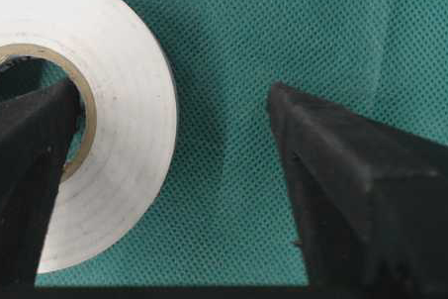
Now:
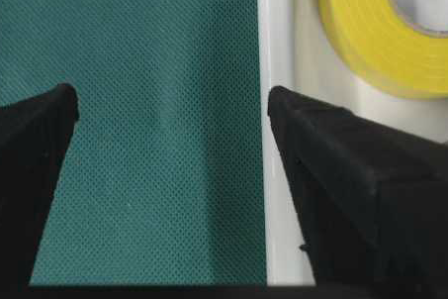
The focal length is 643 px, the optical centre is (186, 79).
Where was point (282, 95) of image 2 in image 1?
on the gripper
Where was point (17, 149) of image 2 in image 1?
on the gripper
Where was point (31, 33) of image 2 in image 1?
out of view
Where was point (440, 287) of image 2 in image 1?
on the gripper
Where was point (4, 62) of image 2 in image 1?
out of view
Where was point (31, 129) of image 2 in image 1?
on the gripper
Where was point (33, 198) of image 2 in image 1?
on the gripper
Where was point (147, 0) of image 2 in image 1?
out of view
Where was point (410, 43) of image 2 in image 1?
out of view
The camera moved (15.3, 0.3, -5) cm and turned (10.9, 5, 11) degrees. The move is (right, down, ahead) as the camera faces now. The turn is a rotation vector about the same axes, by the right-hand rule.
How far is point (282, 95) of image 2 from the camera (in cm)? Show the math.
Match in image 1: it moves with the camera, so can't triangulate
Estimated depth ≈ 14.2 cm
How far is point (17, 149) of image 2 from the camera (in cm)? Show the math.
Match in image 1: it moves with the camera, so can't triangulate
Estimated depth ≈ 11.2 cm
